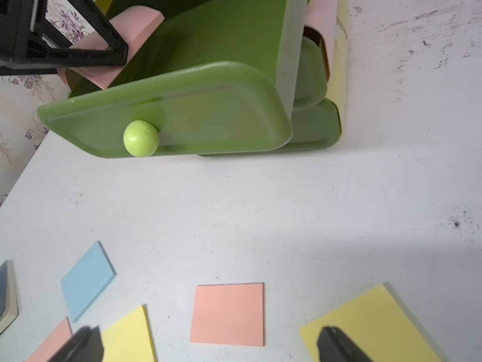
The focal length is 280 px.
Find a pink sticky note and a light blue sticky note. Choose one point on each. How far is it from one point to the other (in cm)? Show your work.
Pink sticky note: pixel (229, 305), depth ≈ 28.4 cm
Light blue sticky note: pixel (92, 274), depth ≈ 39.6 cm
Gap in the image plane ≈ 18.2 cm
Depth gap = 39.6 − 28.4 = 11.2 cm
Straight-line distance = √(gap in the image plane² + depth gap²) = √(18.2² + 11.2²) = 21.4 cm
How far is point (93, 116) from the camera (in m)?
0.202
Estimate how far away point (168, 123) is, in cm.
18.2
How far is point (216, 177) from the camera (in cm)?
38.6
